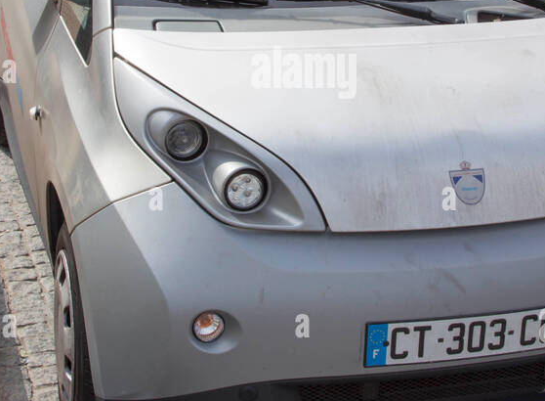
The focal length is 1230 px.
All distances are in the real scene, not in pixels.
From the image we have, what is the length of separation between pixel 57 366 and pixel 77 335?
326 mm

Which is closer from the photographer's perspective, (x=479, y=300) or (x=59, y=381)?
(x=479, y=300)

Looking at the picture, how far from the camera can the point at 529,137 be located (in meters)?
3.01

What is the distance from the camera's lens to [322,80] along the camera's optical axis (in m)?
3.08

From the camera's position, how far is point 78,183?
3.13 m

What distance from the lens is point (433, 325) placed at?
2863mm

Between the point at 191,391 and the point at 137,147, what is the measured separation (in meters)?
0.59

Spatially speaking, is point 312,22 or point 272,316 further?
point 312,22

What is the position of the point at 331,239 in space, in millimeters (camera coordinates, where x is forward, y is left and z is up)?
(2859, -137, -89)

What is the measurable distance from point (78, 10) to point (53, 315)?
3.44 ft

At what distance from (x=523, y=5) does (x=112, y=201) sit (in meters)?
1.46

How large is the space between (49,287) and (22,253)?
0.31 metres

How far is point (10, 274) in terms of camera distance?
14.8ft

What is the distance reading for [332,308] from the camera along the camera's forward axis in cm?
280

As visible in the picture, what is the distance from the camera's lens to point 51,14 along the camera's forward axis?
3.90m

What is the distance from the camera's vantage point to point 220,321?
2.81m

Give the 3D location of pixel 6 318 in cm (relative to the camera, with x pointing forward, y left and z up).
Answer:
(420, 89, -39)

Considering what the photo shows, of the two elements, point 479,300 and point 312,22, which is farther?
point 312,22

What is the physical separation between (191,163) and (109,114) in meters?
0.30

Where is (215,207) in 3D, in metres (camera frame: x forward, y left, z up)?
(2.86, 0.13, -0.02)

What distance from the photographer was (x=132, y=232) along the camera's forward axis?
2868 mm
